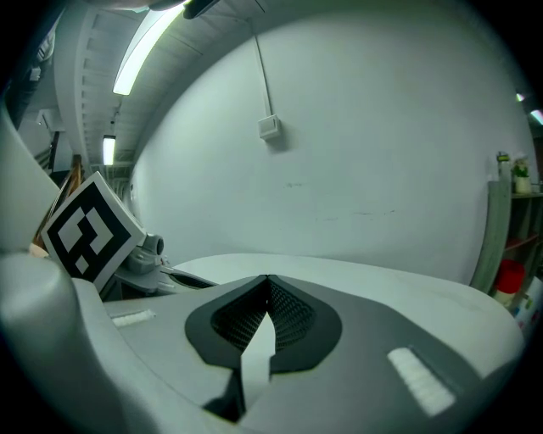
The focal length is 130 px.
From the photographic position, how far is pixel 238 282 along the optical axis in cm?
9.4

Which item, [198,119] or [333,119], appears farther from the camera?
[198,119]

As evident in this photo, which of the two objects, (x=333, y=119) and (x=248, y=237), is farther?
(x=248, y=237)

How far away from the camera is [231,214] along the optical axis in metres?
0.69

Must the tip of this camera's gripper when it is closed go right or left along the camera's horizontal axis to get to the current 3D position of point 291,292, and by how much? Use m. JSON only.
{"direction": "right", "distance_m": 0.021}

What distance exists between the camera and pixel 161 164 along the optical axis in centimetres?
105.5

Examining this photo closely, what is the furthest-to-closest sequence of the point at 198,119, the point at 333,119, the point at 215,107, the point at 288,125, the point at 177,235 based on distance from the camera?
1. the point at 177,235
2. the point at 198,119
3. the point at 215,107
4. the point at 288,125
5. the point at 333,119

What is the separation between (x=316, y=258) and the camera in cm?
50.9

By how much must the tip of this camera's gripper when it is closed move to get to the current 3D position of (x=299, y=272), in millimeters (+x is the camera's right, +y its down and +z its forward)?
(107, 149, 328)

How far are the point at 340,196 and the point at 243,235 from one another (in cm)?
49.8

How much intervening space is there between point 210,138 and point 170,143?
25.02 inches

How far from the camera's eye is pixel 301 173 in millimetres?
489

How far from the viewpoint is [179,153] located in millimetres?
855

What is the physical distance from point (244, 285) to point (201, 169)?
0.86 m

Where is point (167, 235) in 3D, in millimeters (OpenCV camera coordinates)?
(-1159, 213, 1212)

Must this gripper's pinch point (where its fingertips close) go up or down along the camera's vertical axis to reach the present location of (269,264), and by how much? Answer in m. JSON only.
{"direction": "down", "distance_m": 0.149}

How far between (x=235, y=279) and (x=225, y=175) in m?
0.52

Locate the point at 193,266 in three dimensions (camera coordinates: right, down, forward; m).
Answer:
(-0.382, 0.247, 0.553)

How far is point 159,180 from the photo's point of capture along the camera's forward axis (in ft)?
3.65

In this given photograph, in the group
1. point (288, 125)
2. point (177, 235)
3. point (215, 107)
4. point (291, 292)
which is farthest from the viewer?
point (177, 235)

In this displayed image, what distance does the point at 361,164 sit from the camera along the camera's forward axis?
38.4 cm

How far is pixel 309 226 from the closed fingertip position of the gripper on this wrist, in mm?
439

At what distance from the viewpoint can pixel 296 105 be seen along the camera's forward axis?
43.4cm

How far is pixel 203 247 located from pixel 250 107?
3.116ft

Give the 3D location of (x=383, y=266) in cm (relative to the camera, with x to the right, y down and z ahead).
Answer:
(44.6, 20.0, 39.8)

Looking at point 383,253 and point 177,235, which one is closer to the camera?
point 383,253

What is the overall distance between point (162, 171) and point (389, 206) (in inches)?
68.51
